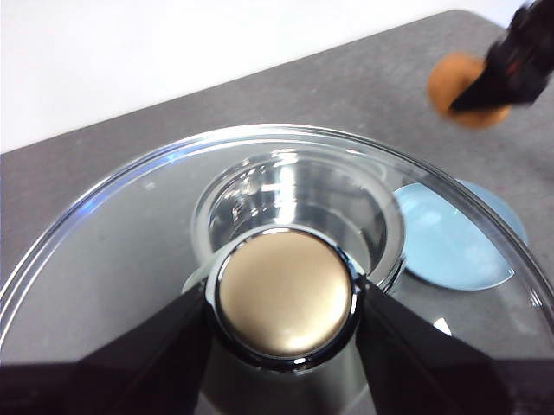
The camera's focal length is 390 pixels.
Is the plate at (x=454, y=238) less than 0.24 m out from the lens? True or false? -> false
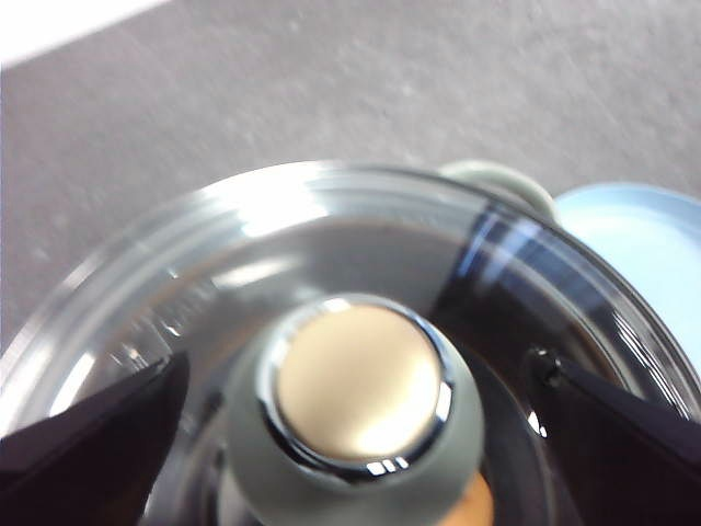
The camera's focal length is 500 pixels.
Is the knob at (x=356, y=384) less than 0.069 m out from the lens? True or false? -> false
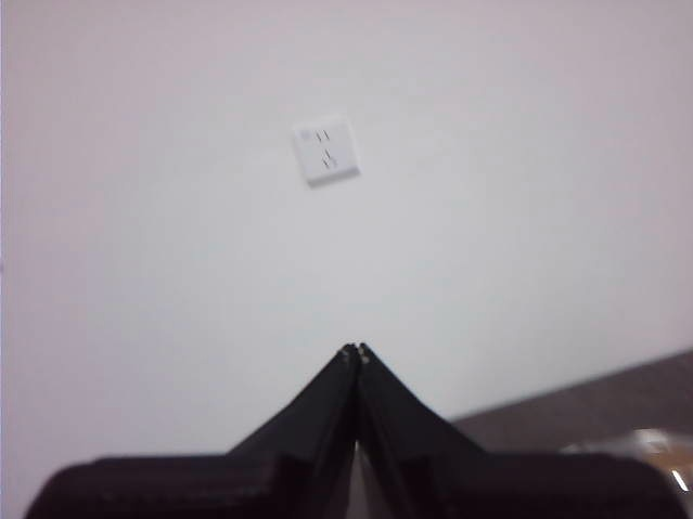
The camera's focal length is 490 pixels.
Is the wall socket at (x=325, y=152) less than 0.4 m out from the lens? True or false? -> false
